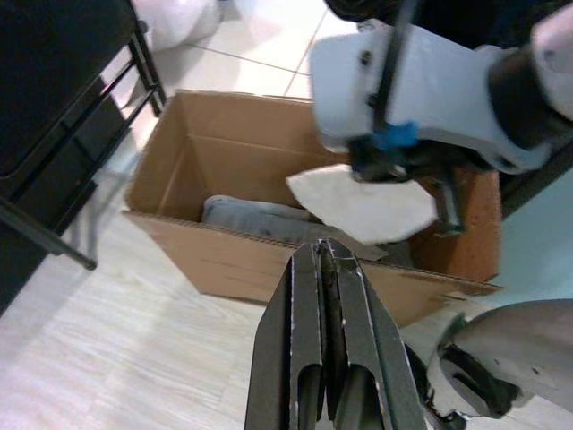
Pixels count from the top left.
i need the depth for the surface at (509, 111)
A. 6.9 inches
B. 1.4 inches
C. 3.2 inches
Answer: A
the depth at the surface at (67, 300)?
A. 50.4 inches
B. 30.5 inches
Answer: B
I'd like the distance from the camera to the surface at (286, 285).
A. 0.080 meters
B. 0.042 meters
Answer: A
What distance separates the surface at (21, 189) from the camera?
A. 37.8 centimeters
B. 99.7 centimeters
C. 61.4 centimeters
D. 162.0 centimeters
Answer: C
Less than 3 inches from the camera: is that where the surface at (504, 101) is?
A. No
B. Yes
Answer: A
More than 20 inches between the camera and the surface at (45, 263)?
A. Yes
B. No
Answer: A
